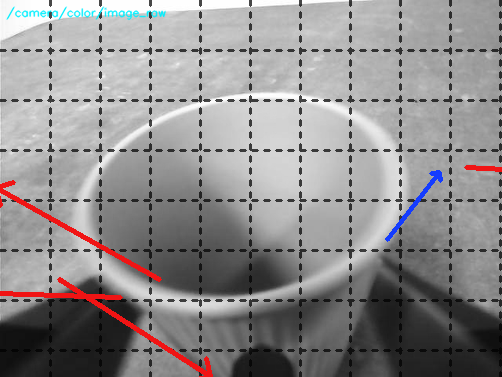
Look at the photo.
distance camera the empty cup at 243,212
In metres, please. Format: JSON {"value_m": 0.139}
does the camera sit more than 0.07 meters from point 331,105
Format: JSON {"value": true}
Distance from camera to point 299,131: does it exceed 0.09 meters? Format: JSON {"value": true}
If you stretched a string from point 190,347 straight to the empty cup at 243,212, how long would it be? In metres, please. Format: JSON {"value_m": 0.060}
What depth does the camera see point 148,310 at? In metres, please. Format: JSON {"value_m": 0.079}
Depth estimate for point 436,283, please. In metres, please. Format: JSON {"value_m": 0.174}
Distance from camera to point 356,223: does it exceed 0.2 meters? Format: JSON {"value": false}
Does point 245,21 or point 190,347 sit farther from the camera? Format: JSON {"value": "point 245,21"}
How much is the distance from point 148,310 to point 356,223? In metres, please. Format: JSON {"value_m": 0.060}
